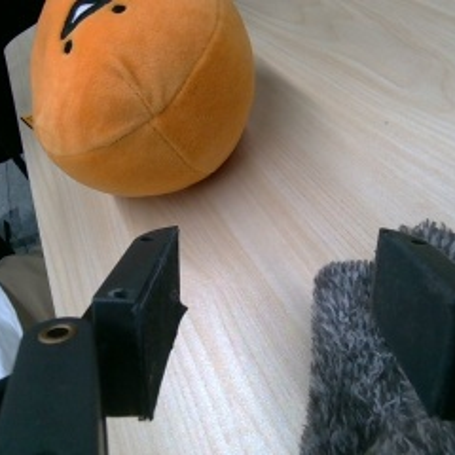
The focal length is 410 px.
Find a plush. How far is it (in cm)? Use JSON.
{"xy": [143, 61], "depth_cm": 16.9}
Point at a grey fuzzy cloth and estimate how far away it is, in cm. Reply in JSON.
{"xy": [366, 416], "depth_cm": 12.4}
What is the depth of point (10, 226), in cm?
150.3
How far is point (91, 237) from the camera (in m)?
0.249
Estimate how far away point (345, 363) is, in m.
0.136
